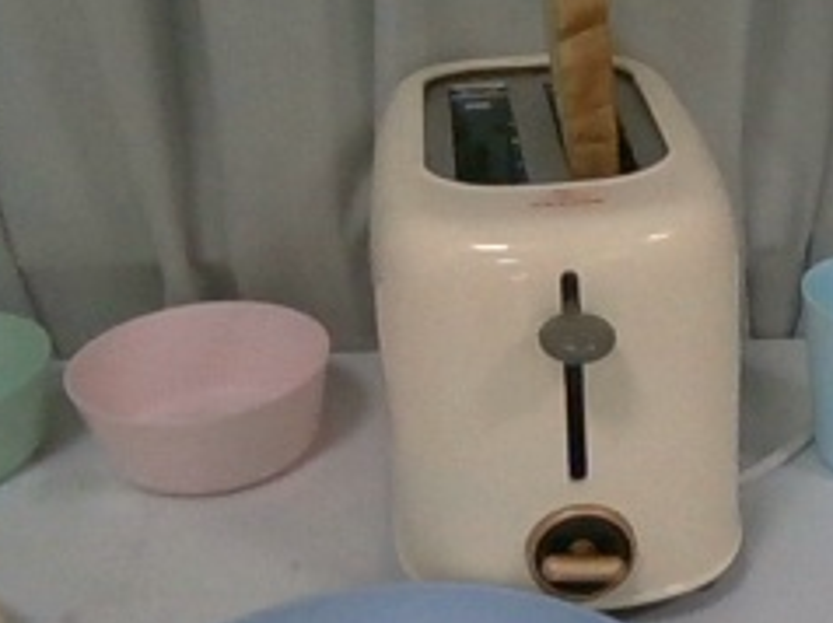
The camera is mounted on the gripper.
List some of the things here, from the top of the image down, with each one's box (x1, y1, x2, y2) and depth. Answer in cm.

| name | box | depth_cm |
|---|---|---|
| cream toaster | [371, 56, 742, 609] | 45.8 |
| pink bowl | [63, 301, 329, 494] | 69.4 |

